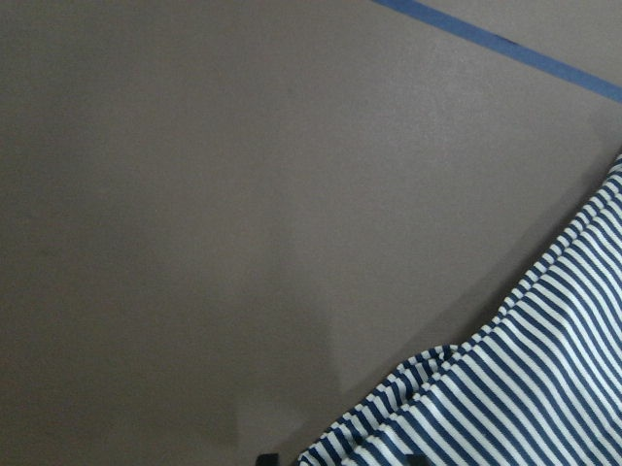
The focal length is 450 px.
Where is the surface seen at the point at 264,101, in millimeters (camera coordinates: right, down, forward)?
(-21, -61, 204)

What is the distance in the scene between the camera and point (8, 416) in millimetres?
163

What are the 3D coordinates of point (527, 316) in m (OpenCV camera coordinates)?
(0.096, 0.036, 0.201)

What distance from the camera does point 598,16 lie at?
0.843ft

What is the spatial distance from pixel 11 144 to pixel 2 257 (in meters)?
0.045

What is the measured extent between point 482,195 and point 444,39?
8.3 cm

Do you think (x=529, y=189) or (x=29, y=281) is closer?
(x=29, y=281)

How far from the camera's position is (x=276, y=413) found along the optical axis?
0.183m

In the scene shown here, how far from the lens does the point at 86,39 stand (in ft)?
0.628

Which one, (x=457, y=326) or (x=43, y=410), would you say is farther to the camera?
(x=457, y=326)

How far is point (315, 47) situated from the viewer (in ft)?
0.704

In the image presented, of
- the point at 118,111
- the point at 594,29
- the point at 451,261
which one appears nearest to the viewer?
the point at 118,111

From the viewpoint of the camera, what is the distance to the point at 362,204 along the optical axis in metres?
0.206

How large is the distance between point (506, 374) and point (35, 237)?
199 millimetres

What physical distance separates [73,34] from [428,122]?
16.3 cm

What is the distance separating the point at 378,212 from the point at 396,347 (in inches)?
2.39

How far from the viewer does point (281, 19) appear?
213 mm

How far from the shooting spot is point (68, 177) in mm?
181

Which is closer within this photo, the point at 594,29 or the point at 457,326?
the point at 457,326

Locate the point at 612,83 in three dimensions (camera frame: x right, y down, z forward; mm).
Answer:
(168, -85, 251)

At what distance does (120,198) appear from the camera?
184mm

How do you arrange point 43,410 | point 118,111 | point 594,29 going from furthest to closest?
point 594,29 > point 118,111 > point 43,410

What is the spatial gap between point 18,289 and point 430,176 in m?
0.180
